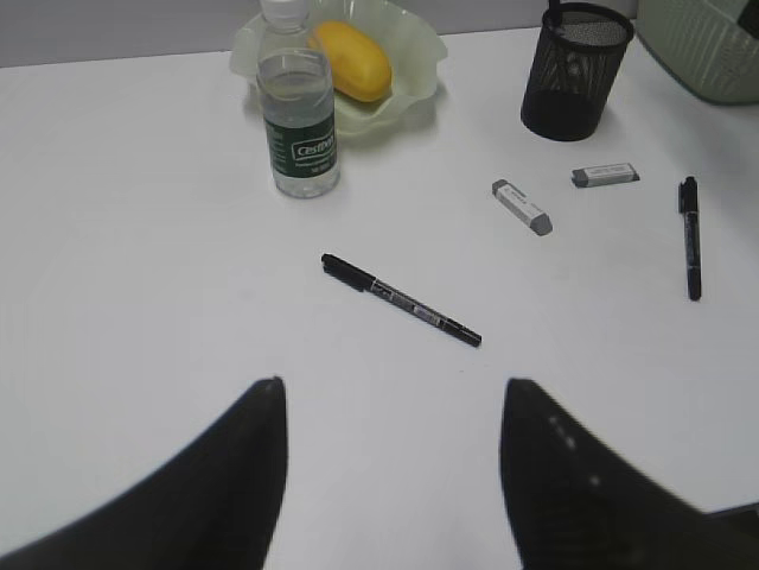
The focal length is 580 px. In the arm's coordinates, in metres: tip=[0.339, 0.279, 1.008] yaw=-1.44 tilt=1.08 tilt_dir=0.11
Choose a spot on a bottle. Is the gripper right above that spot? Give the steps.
Bottle: pixel (297, 94)
Where the gripper would land: below the image
Error right in the image: about -0.063 m
Error up in the image: about 0.327 m
Image right, in the arm's axes = (cos(yaw), sin(yaw)) = (cos(-1.44), sin(-1.44)) = (0.130, -0.991)
Image up, in the arm's axes = (-sin(yaw), cos(yaw)) = (0.991, 0.130)
Move = error right * image right + error up * image up = -0.063 * (0.130, -0.991) + 0.327 * (0.991, 0.130) = (0.316, 0.105) m
Goal = tip + move = (0.339, 0.279) + (0.316, 0.105) = (0.655, 0.384) m
Distance to move = sqrt(0.316^2 + 0.105^2) = 0.333 m
Lined up (within 0.02 m)? 0.333 >= 0.02, so no
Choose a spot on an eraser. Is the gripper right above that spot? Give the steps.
Eraser: pixel (506, 192)
Where the gripper would land: below the image
Error right in the image: about 0.115 m
Error up in the image: about 0.328 m
Image right, in the arm's axes = (cos(yaw), sin(yaw)) = (cos(-1.44), sin(-1.44)) = (0.130, -0.991)
Image up, in the arm's axes = (-sin(yaw), cos(yaw)) = (0.991, 0.130)
Move = error right * image right + error up * image up = 0.115 * (0.130, -0.991) + 0.328 * (0.991, 0.130) = (0.340, -0.071) m
Goal = tip + move = (0.339, 0.279) + (0.340, -0.071) = (0.679, 0.208) m
Distance to move = sqrt(0.340^2 + (-0.071)^2) = 0.347 m
Lined up (within 0.02 m)? 0.347 >= 0.02, so no
